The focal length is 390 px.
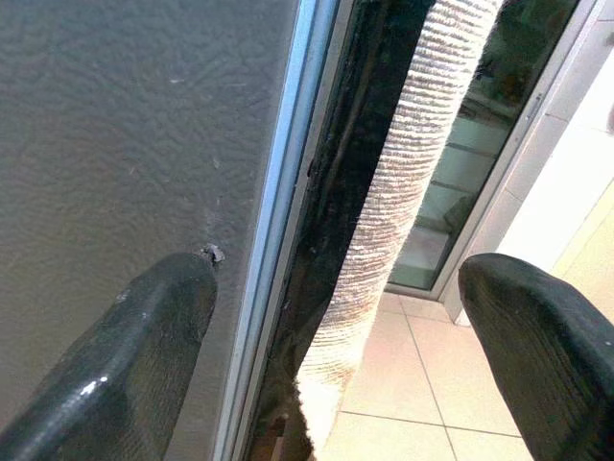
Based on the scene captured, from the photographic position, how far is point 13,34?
85mm

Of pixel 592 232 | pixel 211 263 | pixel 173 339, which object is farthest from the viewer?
pixel 592 232

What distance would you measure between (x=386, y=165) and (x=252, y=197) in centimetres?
4.0

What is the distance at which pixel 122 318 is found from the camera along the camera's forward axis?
0.064 metres

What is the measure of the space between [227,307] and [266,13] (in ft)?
0.277

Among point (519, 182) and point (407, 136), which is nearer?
point (407, 136)

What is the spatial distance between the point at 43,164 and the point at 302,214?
0.073 metres

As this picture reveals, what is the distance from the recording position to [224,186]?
0.107m

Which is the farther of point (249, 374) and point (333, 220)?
point (249, 374)

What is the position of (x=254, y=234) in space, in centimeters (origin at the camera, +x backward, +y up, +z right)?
(-10.5, -0.1, -1.5)

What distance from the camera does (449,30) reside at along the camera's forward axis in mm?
77

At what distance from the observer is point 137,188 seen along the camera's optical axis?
10.6 centimetres

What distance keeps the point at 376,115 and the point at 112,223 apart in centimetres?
8.1

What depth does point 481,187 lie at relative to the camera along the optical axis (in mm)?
1215

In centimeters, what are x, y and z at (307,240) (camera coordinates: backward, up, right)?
(-9.9, -0.3, -0.1)

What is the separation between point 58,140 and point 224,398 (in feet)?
0.359

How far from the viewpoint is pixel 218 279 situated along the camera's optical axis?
0.117m

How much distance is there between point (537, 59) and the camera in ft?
3.303

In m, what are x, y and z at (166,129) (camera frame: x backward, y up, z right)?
(-0.096, 0.025, -0.036)

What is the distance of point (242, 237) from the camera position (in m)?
0.114

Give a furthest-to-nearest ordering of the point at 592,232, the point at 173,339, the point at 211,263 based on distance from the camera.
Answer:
the point at 592,232, the point at 211,263, the point at 173,339

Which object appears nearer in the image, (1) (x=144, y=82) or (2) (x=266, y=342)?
(1) (x=144, y=82)

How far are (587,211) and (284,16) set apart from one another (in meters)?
1.240
